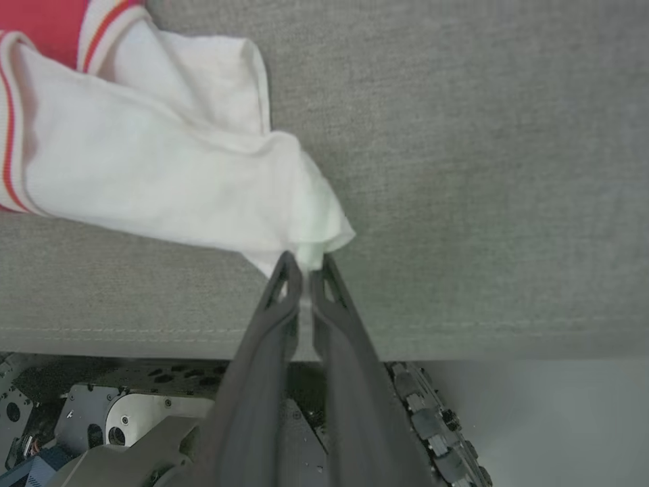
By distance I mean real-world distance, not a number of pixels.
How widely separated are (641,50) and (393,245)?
0.100 metres

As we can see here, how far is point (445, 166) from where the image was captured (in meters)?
0.119

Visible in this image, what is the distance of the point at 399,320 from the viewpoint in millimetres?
138

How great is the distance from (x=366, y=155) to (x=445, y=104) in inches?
1.22

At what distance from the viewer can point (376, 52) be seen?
11.4 centimetres

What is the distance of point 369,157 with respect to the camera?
0.121m

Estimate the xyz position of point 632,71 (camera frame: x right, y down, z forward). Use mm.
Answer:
(98, -55, 106)

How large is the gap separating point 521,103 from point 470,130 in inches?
0.69

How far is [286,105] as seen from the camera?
121 millimetres

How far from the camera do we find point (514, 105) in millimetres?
112

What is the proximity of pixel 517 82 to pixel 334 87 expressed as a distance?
0.198ft

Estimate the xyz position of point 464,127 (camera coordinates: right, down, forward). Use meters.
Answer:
(0.048, -0.040, 0.115)

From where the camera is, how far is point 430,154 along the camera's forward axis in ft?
0.390

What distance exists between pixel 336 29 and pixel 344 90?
0.068 feet

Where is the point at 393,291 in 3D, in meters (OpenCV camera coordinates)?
(0.028, 0.019, 0.135)

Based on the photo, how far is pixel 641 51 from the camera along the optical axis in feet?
0.343

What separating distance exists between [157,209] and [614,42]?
0.164 m

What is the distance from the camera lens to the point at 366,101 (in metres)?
0.117
